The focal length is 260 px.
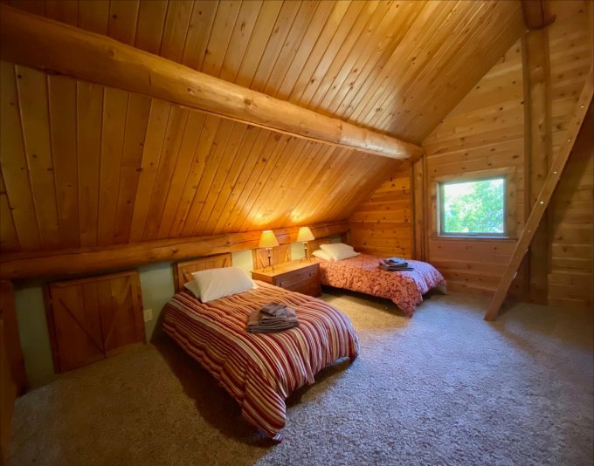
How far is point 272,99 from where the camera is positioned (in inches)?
80.4

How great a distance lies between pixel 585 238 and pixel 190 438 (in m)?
4.31

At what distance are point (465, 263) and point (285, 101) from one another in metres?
3.34

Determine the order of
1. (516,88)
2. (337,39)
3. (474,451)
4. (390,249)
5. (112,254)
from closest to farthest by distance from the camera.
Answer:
(474,451) → (337,39) → (112,254) → (516,88) → (390,249)

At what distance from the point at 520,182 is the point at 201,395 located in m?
4.18

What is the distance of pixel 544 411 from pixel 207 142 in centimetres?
294

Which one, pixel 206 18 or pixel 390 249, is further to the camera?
pixel 390 249

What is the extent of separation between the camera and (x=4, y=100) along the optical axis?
4.32ft

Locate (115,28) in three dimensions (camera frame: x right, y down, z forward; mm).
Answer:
(-941, -1064, 1347)

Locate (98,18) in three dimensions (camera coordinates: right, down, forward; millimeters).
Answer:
(-985, -1063, 1285)

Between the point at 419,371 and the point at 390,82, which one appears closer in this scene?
the point at 419,371

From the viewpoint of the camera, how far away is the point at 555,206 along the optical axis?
3.08 m

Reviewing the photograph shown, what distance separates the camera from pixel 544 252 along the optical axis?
3.18 meters

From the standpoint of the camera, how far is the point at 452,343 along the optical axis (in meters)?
2.44

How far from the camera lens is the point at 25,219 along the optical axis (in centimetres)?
183

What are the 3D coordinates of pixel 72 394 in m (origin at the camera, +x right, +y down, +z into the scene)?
(-1.70, 1.23, 1.97)

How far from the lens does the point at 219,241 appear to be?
314 centimetres

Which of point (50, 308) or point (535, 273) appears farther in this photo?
point (535, 273)

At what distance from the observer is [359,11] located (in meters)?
1.84

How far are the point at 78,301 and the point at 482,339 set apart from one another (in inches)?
147

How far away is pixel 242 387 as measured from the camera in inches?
63.1

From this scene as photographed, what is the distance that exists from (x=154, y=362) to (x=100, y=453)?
908 millimetres

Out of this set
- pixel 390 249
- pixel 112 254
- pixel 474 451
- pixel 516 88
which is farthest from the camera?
pixel 390 249
